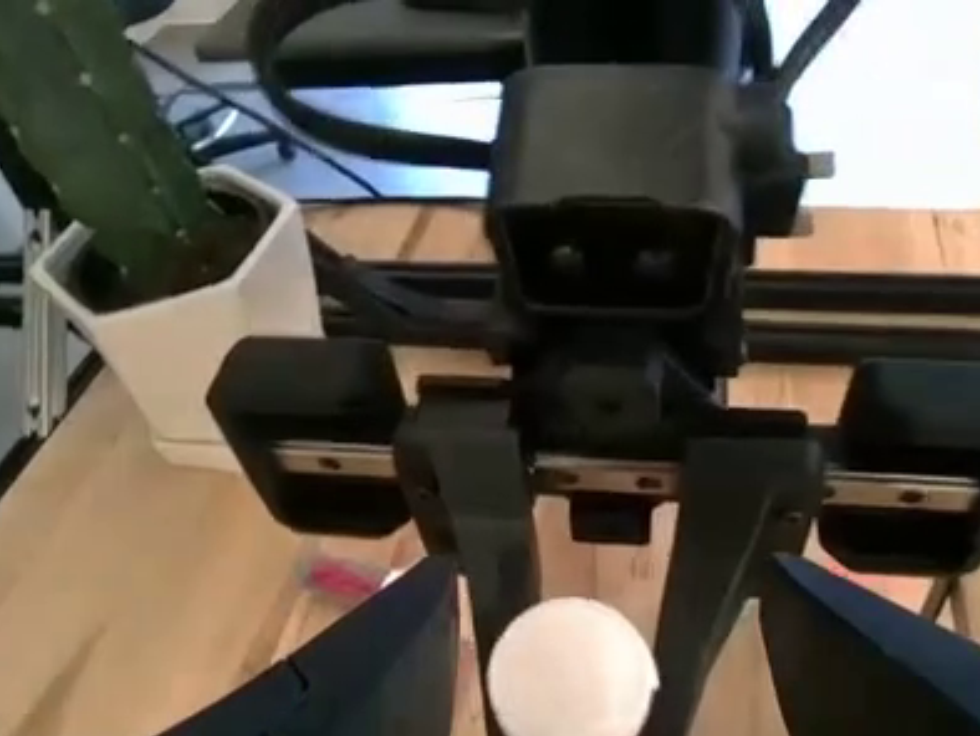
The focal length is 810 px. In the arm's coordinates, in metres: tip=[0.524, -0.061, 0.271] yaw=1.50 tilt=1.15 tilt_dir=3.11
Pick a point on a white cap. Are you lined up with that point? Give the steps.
White cap: pixel (570, 670)
Where the gripper would land if lowered straight down: (626, 682)
Error right in the picture ≈ -0.009 m
Error up in the picture ≈ 0.002 m
Picture right, in the arm's axes = (cos(yaw), sin(yaw)) = (cos(1.50), sin(1.50)) = (0.071, 0.997)
Picture up, in the arm's axes = (-sin(yaw), cos(yaw)) = (-0.997, 0.071)
Move = error right · picture right + error up · picture up = -0.009 · (0.071, 0.997) + 0.002 · (-0.997, 0.071) = (-0.003, -0.009) m
Target = tip + move = (0.524, -0.061) + (-0.003, -0.009) = (0.521, -0.070) m
Length of the move = √((-0.003)² + (-0.009)²) = 0.009 m
Lined up (within 0.02 m)? 0.009 < 0.02, so yes
